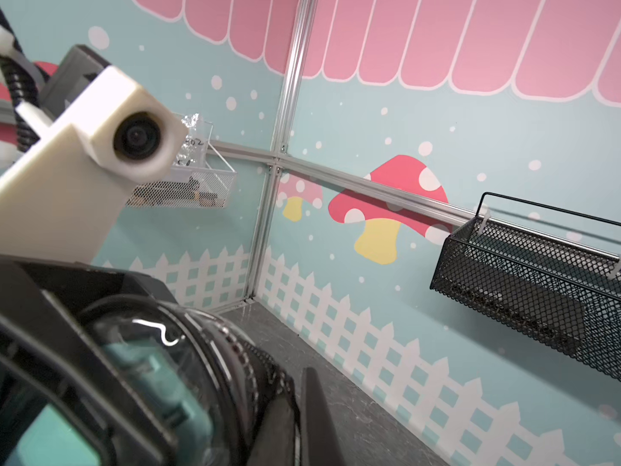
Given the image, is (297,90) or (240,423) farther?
(297,90)

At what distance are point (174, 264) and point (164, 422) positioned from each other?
28.92 inches

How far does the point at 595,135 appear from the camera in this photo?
459 millimetres

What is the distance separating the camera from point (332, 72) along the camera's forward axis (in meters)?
0.74

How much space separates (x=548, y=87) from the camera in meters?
0.49

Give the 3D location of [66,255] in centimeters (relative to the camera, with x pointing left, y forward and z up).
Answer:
(10.4, 11.5, -0.9)

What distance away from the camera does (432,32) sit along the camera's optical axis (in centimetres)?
59.1

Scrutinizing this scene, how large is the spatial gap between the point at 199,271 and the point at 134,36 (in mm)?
524

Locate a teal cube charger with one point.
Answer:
(155, 384)

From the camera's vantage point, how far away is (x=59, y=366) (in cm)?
6.3

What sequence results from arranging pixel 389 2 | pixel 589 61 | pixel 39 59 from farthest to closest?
pixel 389 2, pixel 589 61, pixel 39 59

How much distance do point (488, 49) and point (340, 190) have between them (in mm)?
379

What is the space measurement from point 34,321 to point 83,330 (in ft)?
0.04

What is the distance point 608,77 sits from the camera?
1.469 feet

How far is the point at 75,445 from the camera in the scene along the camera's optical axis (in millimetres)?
66

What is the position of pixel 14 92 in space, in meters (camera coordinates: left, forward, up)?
(0.118, 0.106, 0.052)

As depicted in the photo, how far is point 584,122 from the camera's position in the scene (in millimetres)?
465

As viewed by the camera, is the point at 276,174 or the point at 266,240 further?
the point at 266,240
